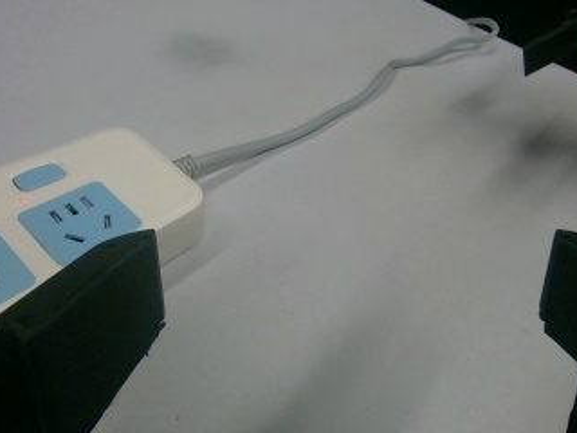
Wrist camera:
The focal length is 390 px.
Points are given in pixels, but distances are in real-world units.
Straight-line distance, the spot at (157, 215) to the spot at (87, 64): 7.2 in.
The direct distance between the spot at (550, 58) and the spot at (127, 154) works out to 12.4 in.
The Euclidean distance from the spot at (345, 152) to the spot at (110, 107) measures 6.2 in.
By my estimate, the spot at (345, 152) is 10.8 in from the camera.
Along the camera's viewing axis, the spot at (157, 215) is 6.8 in out.
Along the camera's viewing axis, the spot at (127, 154) is 7.7 in out.
Looking through the camera, the spot at (550, 58) is about 11.5 in away.
